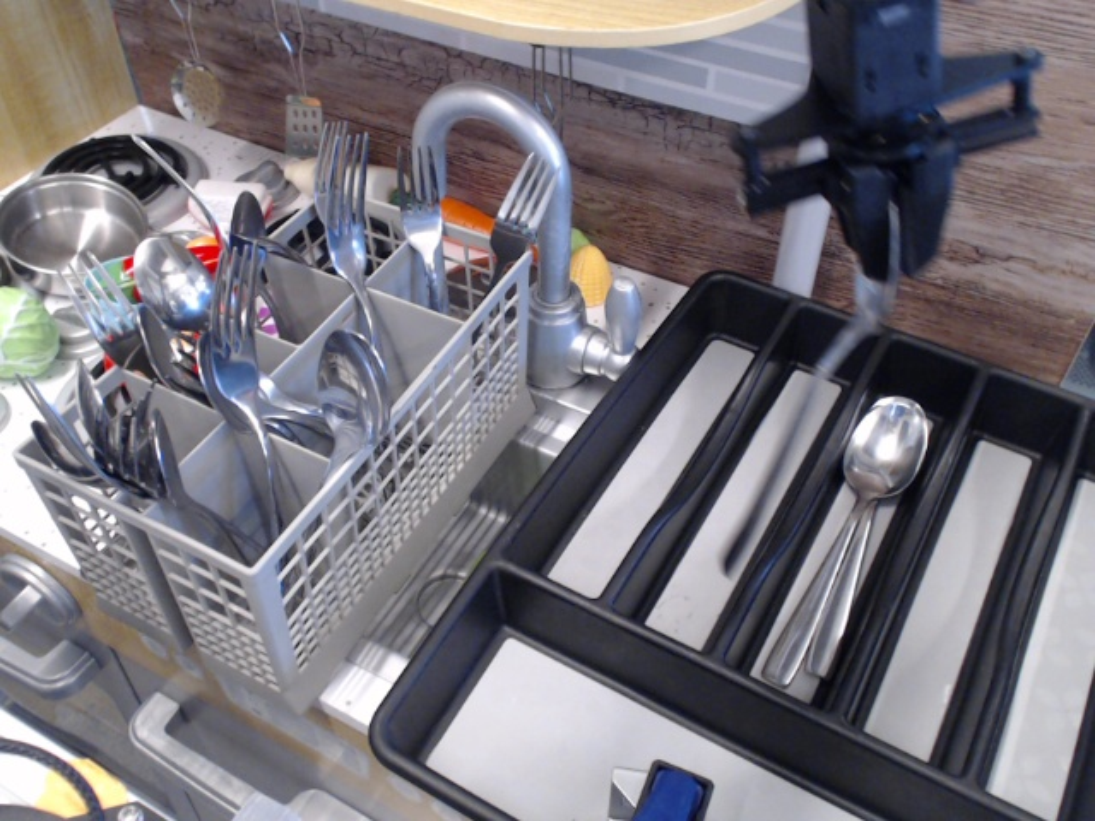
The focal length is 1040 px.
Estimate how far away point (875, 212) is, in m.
0.356
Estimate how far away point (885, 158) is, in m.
0.353
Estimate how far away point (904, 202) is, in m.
0.371
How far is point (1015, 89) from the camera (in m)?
0.346
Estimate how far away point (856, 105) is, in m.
0.333
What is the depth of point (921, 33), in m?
0.318
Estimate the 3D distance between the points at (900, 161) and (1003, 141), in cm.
3.6
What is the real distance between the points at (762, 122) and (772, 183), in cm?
2.1
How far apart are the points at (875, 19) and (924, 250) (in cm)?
9.1
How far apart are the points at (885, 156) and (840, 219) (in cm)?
3.6
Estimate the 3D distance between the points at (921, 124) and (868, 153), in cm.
1.9
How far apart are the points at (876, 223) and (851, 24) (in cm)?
7.1
